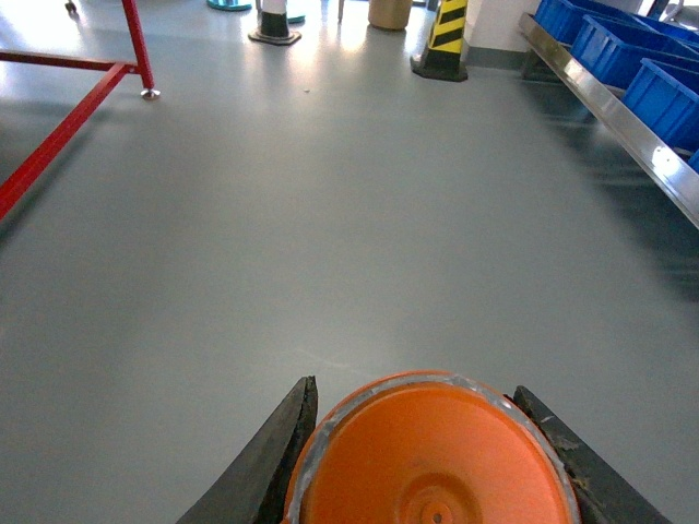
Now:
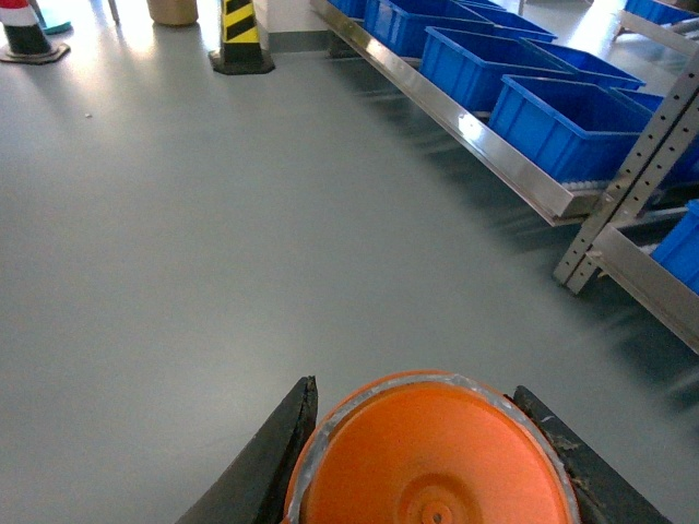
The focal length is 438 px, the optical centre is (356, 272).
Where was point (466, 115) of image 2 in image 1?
[665, 149]
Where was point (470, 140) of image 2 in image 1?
[662, 175]
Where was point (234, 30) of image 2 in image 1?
[441, 38]
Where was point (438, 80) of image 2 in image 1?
[641, 111]
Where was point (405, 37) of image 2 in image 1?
[615, 66]
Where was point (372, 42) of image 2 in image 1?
[575, 65]
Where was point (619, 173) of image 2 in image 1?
out of view
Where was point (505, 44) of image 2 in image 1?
out of view
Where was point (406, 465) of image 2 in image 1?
on the gripper
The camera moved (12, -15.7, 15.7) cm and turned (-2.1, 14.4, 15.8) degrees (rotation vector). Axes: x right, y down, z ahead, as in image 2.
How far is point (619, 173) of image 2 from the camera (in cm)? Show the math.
Match in image 1: out of view, so can't triangulate
Depth: about 119.9 cm
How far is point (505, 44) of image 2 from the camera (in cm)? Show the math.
Match in image 1: out of view, so can't triangulate
Depth: about 188.4 cm
